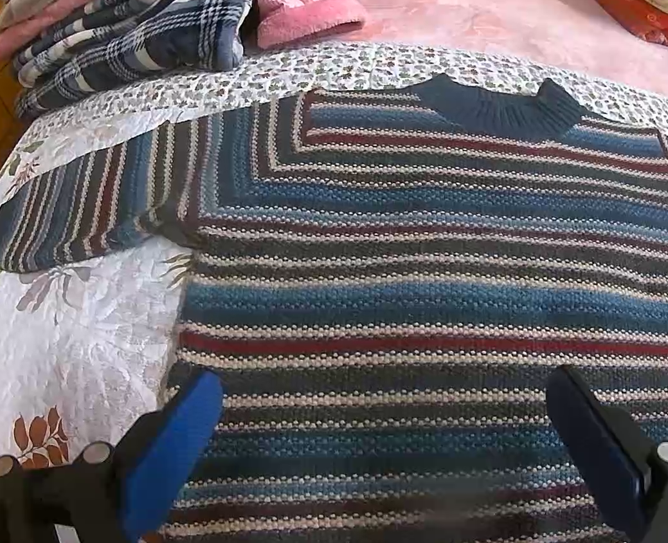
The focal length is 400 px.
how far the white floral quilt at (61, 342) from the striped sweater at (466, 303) approx 34 centimeters
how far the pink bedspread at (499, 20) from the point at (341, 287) approx 56 centimeters
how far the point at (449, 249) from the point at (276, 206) approx 14 centimeters
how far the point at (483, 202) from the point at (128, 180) approx 35 centimeters
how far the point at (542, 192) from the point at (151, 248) approx 35 centimeters
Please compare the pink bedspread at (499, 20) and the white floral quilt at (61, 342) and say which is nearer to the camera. It's the white floral quilt.
